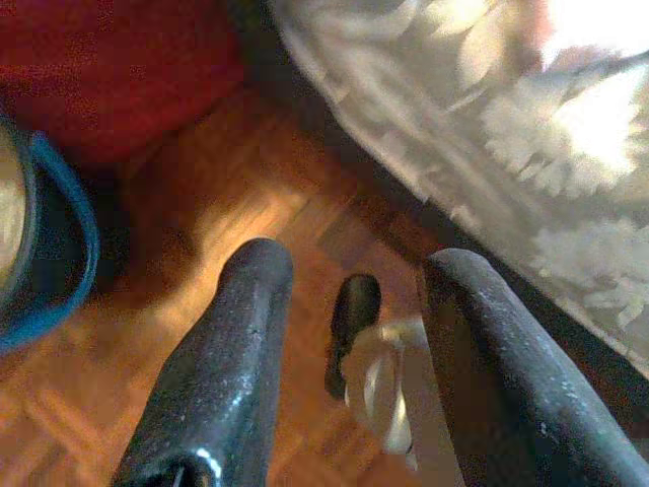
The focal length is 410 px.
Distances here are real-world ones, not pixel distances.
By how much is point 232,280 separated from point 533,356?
53mm

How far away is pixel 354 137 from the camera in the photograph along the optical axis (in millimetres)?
472

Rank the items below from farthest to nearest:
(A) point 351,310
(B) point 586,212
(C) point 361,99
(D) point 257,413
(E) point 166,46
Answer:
(A) point 351,310
(E) point 166,46
(C) point 361,99
(B) point 586,212
(D) point 257,413

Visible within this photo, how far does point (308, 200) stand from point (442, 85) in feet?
1.17

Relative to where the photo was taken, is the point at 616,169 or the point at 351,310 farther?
the point at 351,310

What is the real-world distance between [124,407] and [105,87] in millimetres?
469

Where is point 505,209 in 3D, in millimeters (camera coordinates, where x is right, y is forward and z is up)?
(166, 381, 34)

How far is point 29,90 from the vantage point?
0.42 m

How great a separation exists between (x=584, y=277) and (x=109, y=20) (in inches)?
21.35

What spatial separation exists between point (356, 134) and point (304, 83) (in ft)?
0.26

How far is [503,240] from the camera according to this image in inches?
17.20

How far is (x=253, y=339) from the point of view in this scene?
0.209ft

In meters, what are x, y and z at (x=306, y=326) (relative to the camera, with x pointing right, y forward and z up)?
(-0.031, 0.639, -0.124)

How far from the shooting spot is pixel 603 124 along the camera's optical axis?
0.26 metres

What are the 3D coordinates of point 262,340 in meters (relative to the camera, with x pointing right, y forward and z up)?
(-0.010, 0.065, -0.015)

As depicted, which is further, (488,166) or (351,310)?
(351,310)

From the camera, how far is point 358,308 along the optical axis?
62.3 cm

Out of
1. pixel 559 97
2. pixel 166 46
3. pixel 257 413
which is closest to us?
pixel 257 413

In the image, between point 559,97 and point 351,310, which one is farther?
point 351,310

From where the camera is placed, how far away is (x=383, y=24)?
0.29 metres

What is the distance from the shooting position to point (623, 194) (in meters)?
0.28

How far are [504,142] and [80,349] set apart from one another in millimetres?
664

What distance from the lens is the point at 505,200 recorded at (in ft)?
1.21
